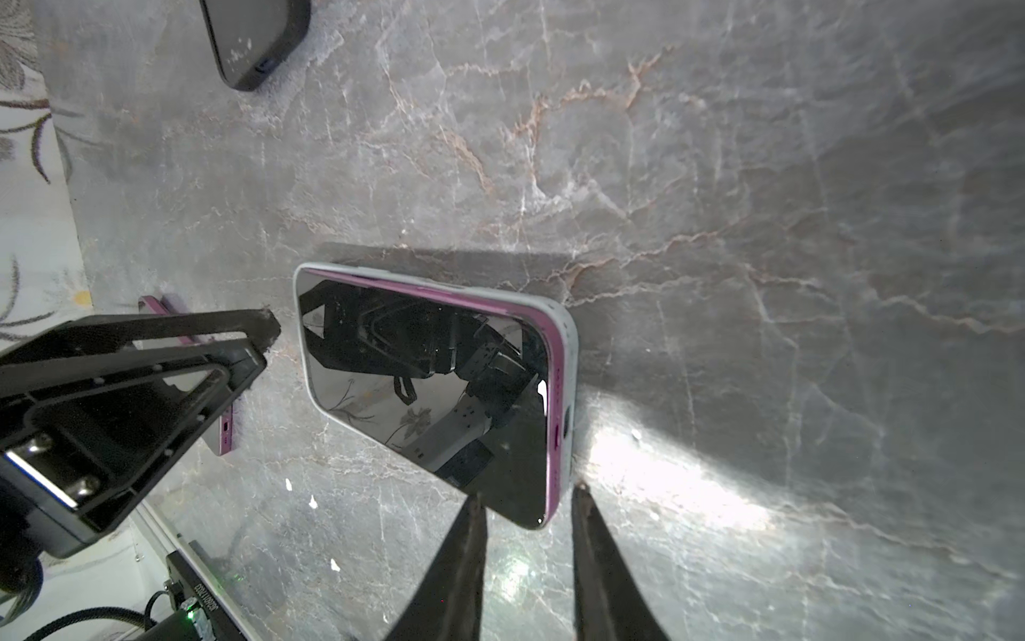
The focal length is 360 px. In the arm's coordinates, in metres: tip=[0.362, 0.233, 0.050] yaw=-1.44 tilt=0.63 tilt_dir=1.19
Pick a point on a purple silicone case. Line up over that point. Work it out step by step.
Purple silicone case: at (503, 308)
Going straight down, the gripper lands at: (559, 470)
Gap right in the picture ≈ -0.018 m
Gap up in the picture ≈ 0.047 m
Picture right, in the arm's axes = (cos(yaw), sin(yaw)) = (cos(-1.44), sin(-1.44)) = (0.130, -0.991)
Picture up, in the arm's axes = (-sin(yaw), cos(yaw)) = (0.991, 0.130)
Move = gap right × picture right + gap up × picture up = -0.018 × (0.130, -0.991) + 0.047 × (0.991, 0.130) = (0.044, 0.024) m
New position = tip + move = (0.362, 0.233) + (0.044, 0.024) = (0.406, 0.257) m
Length of the move = √(0.044² + 0.024²) = 0.050 m
Lined up to begin with (within 0.02 m)? 0.050 ≥ 0.02, so no
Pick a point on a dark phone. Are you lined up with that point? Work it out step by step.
Dark phone: at (258, 30)
Going straight down, the gripper lands at: (559, 470)
Gap right in the picture ≈ -0.157 m
Gap up in the picture ≈ 0.155 m
Picture right, in the arm's axes = (cos(yaw), sin(yaw)) = (cos(-1.44), sin(-1.44)) = (0.130, -0.991)
Picture up, in the arm's axes = (-sin(yaw), cos(yaw)) = (0.991, 0.130)
Move = gap right × picture right + gap up × picture up = -0.157 × (0.130, -0.991) + 0.155 × (0.991, 0.130) = (0.133, 0.176) m
New position = tip + move = (0.362, 0.233) + (0.133, 0.176) = (0.495, 0.409) m
Length of the move = √(0.133² + 0.176²) = 0.221 m
Lined up (within 0.02 m)? 0.221 ≥ 0.02, so no
